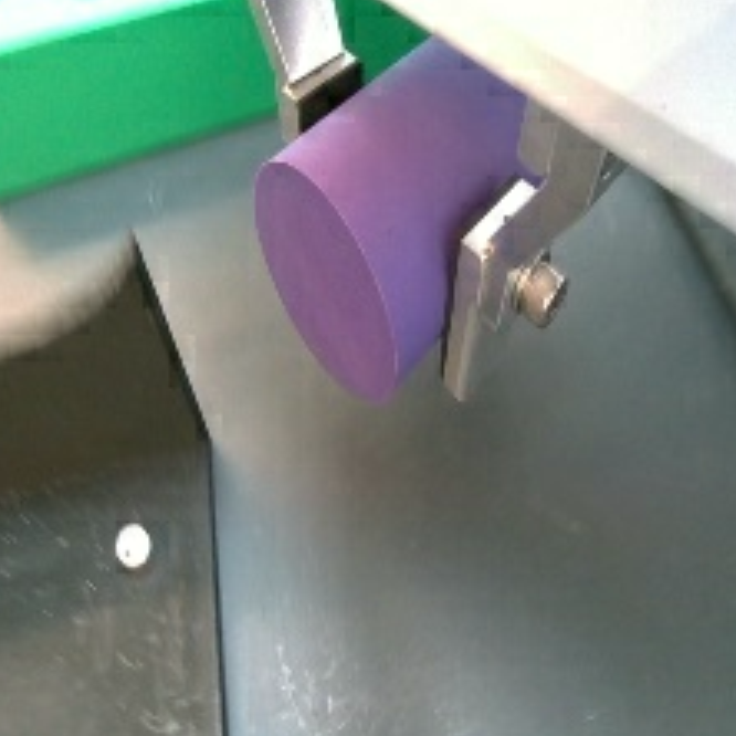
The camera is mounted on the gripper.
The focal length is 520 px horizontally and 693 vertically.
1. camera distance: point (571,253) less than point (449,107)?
no
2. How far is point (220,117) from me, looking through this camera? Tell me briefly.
25.4 cm.
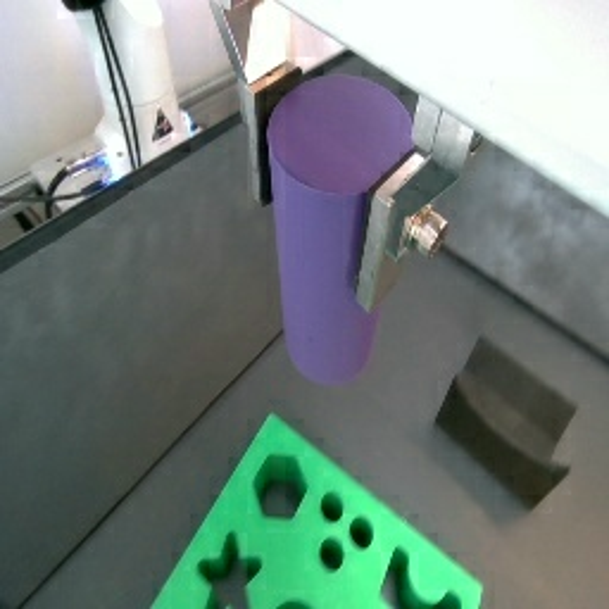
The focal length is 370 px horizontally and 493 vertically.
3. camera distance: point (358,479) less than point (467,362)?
yes
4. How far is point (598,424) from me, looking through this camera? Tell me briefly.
45.7 cm.
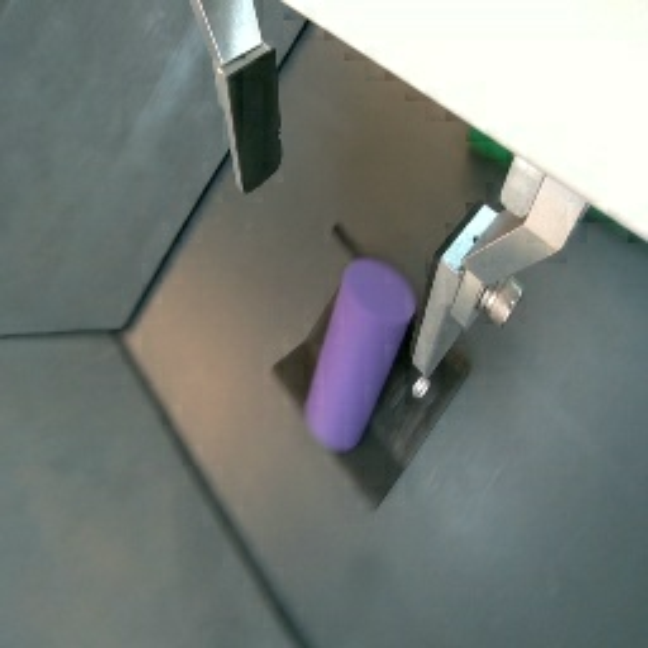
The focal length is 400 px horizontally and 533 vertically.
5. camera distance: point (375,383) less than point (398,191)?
yes
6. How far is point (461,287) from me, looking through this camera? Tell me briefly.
10.6 cm.
